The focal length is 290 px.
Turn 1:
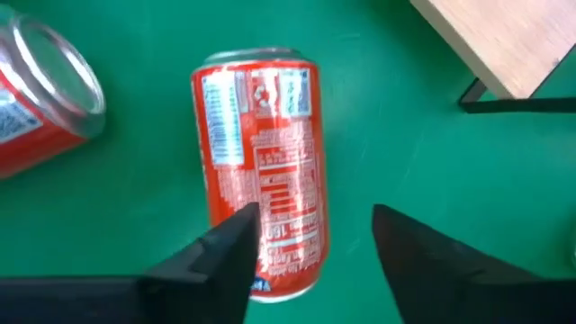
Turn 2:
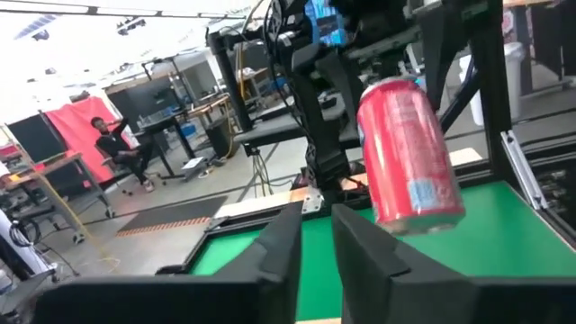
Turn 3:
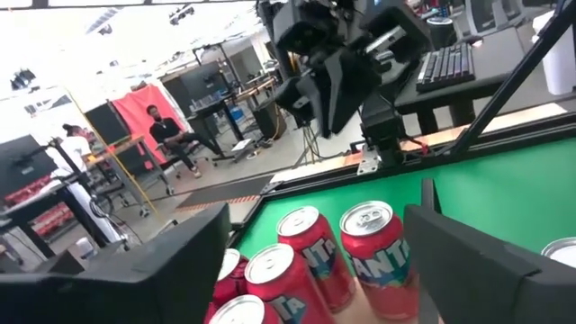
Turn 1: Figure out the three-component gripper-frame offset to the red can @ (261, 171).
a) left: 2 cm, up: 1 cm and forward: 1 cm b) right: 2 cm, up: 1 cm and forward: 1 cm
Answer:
a)
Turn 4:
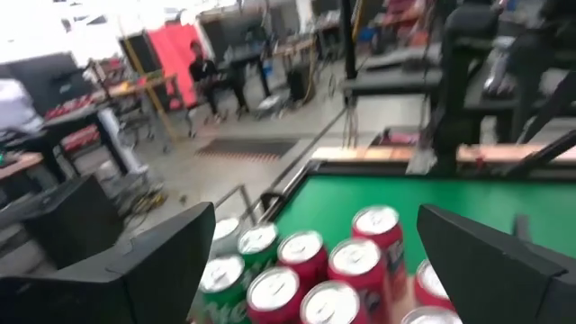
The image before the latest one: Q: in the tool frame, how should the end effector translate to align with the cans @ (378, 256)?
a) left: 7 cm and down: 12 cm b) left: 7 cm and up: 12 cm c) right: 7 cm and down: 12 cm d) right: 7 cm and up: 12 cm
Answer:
c)
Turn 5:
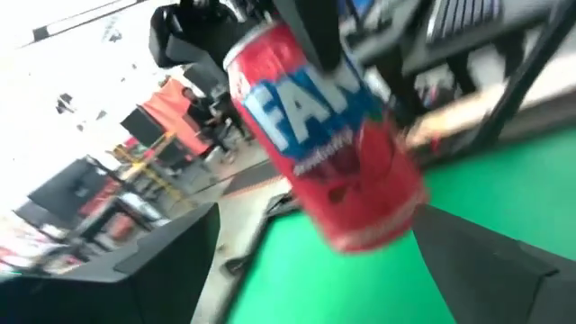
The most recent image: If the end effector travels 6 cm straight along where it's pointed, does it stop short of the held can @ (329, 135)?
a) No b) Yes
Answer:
a)
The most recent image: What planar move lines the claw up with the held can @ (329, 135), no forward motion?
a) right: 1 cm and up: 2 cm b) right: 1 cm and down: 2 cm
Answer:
a)
